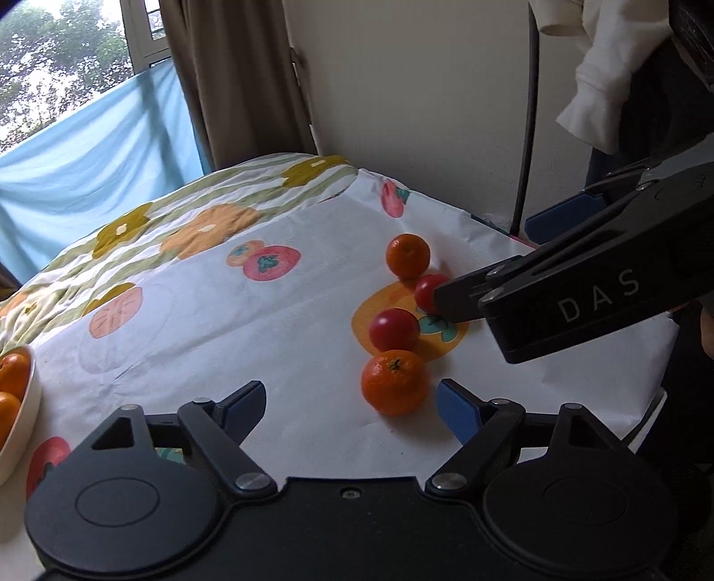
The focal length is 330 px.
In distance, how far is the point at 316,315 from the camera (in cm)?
26.0

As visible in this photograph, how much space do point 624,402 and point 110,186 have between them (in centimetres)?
177.8

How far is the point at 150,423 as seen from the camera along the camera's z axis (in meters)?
0.08

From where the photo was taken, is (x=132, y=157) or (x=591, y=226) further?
(x=132, y=157)

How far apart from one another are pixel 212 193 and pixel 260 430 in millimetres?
1029

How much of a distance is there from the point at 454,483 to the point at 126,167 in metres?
1.71

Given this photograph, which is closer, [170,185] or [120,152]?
[120,152]

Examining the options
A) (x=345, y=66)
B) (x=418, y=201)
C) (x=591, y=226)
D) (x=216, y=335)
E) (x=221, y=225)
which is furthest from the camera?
(x=345, y=66)

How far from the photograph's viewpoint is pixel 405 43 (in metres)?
0.69

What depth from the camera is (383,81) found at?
853 mm

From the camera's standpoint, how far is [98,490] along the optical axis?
46 mm

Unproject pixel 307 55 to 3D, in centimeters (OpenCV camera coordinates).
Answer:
(-18.2, -105.3, 107.2)

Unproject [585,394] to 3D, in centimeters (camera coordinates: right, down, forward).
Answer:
(13.9, 5.0, 15.8)

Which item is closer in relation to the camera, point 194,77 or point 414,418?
point 414,418

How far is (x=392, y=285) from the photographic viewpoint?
0.27 m

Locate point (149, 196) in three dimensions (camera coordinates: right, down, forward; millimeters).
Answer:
(-976, -547, 1323)

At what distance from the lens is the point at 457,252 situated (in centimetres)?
24.5

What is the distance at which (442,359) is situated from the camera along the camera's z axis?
0.21 meters

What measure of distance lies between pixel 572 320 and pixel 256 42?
1593mm

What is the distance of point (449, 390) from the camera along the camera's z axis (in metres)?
0.13

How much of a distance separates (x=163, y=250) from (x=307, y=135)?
0.93m

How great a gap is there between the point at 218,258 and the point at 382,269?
7.44 inches

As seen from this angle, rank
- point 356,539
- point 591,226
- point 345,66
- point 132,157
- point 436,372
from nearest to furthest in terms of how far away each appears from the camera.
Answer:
point 356,539 < point 591,226 < point 436,372 < point 345,66 < point 132,157
